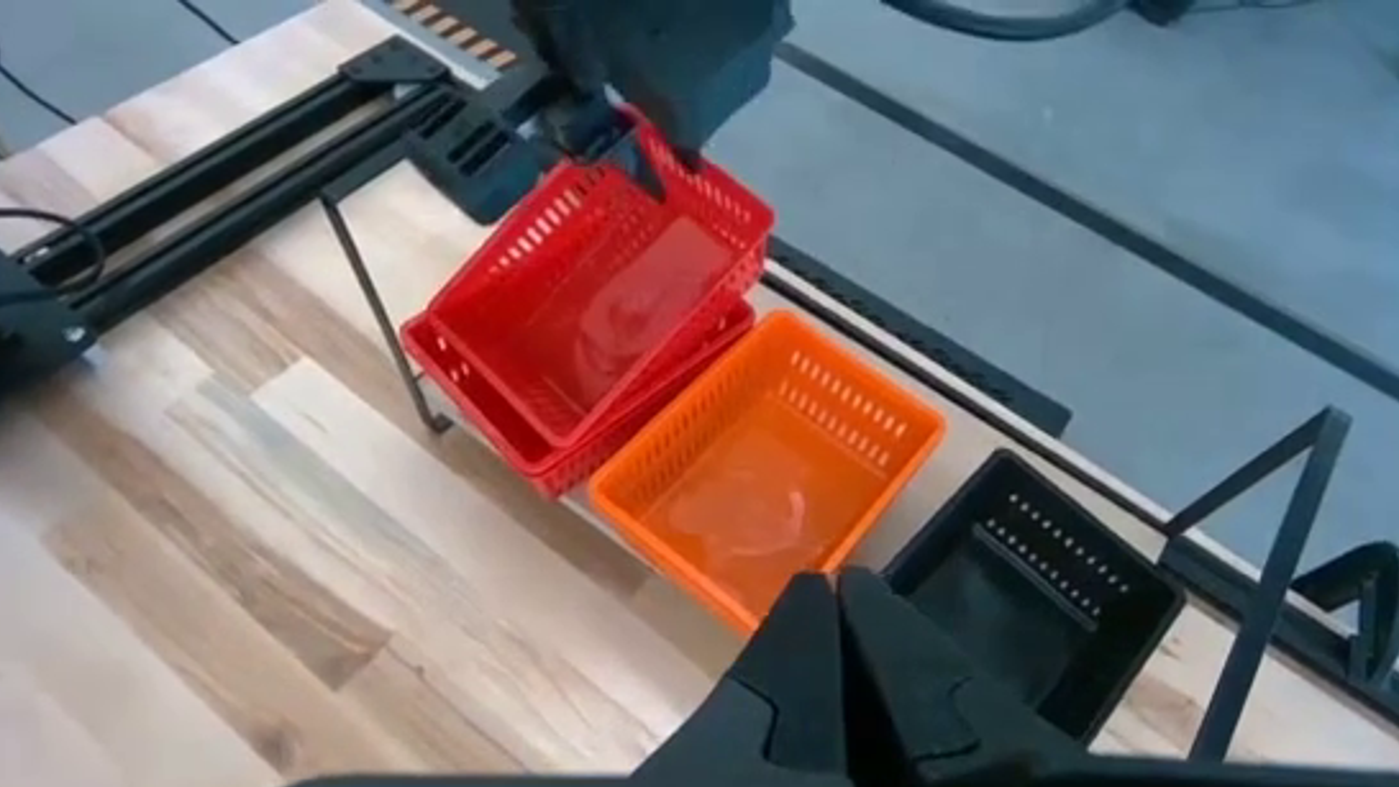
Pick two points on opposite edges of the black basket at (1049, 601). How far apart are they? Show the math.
Actual span ≈ 11.5 cm
Edges: (939, 511), (1136, 671)
Apparent span = √((1136 − 939)² + (671 − 511)²) = 254 px
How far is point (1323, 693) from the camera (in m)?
0.489
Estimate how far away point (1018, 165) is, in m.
2.066
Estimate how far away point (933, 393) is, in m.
0.542
